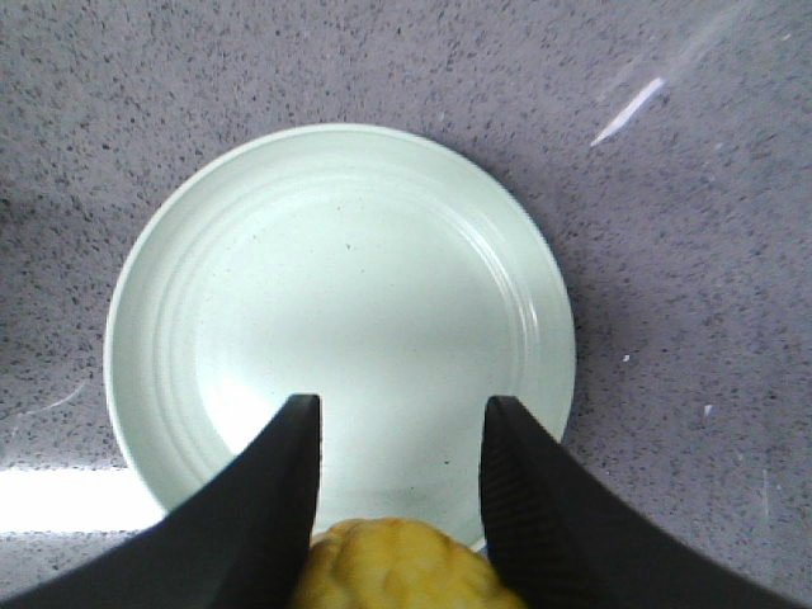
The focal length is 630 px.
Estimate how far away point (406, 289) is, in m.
0.296
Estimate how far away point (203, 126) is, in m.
0.300
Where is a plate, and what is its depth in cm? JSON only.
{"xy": [344, 254], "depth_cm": 29.3}
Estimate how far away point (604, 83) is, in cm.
33.0
